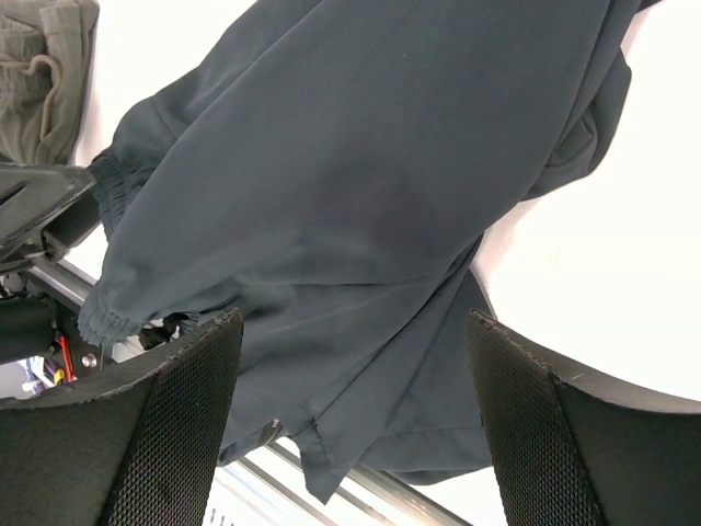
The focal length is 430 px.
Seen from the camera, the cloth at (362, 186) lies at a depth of 20.3 centimetres.
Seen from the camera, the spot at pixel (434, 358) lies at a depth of 22.3 centimetres.
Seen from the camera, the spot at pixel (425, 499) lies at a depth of 26.8 centimetres.
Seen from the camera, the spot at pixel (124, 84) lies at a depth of 36.3 centimetres.
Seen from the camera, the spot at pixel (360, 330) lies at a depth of 21.0 centimetres.
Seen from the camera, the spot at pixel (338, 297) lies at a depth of 20.6 centimetres.
